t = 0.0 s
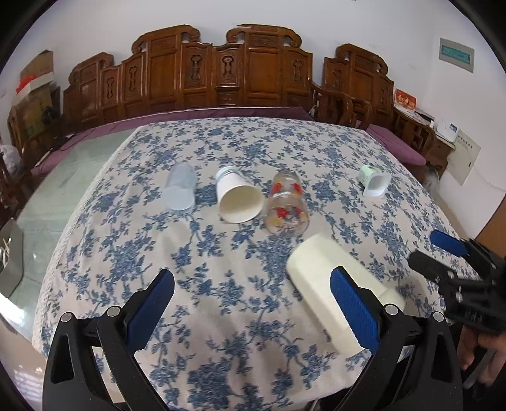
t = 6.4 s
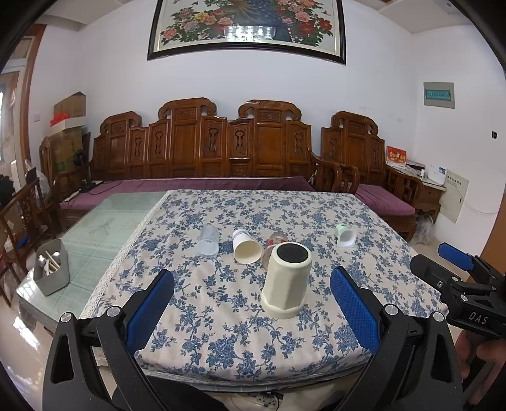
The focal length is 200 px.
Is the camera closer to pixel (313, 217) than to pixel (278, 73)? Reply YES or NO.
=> YES
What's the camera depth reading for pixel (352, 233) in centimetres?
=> 53.8 centimetres
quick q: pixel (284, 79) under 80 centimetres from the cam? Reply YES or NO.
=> NO
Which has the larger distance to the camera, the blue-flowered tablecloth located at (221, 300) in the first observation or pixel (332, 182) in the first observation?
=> pixel (332, 182) in the first observation
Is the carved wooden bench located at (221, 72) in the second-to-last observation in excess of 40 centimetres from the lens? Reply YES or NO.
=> YES
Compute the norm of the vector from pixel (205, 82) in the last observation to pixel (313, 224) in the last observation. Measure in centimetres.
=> 146.1 centimetres
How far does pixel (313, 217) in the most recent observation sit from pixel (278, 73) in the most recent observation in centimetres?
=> 133.8 centimetres
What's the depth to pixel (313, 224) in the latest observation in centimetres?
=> 66.7 centimetres
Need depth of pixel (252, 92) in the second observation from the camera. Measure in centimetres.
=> 138.6 centimetres
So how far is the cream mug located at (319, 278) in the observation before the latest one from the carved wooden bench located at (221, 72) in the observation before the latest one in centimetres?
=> 136.1 centimetres
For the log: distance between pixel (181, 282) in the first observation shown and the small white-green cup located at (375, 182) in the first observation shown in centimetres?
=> 41.5 centimetres
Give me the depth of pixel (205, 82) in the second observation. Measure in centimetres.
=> 132.5 centimetres
